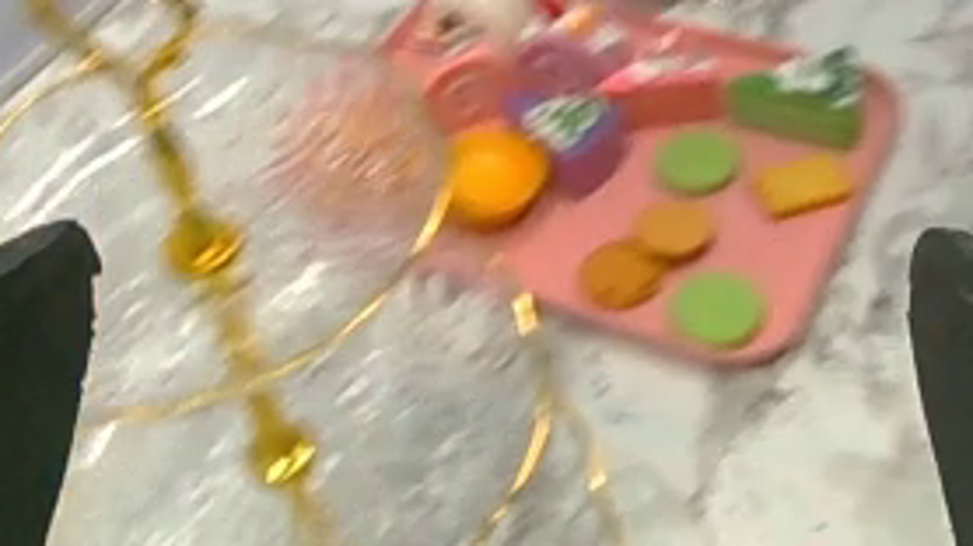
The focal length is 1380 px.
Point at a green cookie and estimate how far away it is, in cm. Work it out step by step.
Position in the image: (715, 306)
Endpoints: (677, 288), (758, 328)
Apparent size = √((758 − 677)² + (328 − 288)²) = 90 px
Physical size ≈ 4.4 cm
Depth = focal length × physical size / apparent size = 1380 × 4.4 / 90 = 67.5 cm
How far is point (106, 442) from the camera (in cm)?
64.2
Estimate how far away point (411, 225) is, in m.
0.395
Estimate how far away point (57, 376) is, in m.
0.138
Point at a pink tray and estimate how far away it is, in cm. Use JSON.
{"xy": [785, 260], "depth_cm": 68.3}
